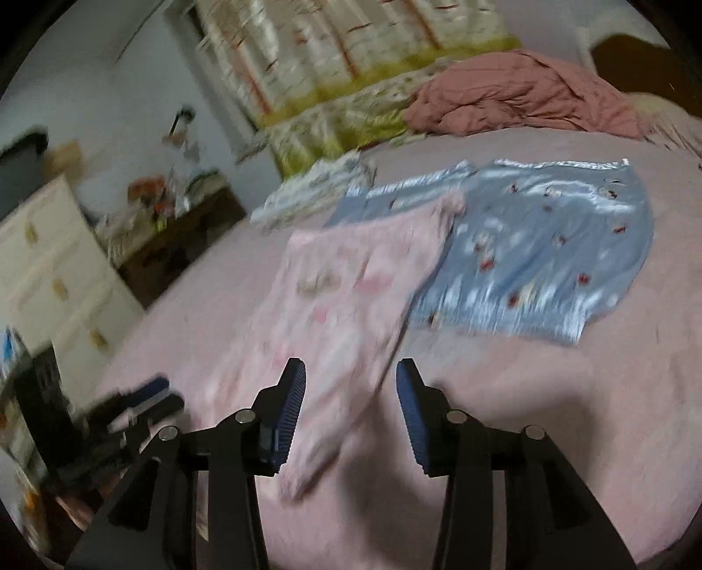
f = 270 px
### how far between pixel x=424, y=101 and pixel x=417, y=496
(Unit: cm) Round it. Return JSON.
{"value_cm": 113}

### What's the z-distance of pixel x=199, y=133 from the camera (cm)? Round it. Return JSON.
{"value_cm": 138}

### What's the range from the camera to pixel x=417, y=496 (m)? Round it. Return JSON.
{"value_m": 0.11}

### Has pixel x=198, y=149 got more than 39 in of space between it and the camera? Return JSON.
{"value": true}

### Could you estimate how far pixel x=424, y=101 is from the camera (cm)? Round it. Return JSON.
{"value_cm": 81}

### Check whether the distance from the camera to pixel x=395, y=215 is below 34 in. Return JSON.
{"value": true}

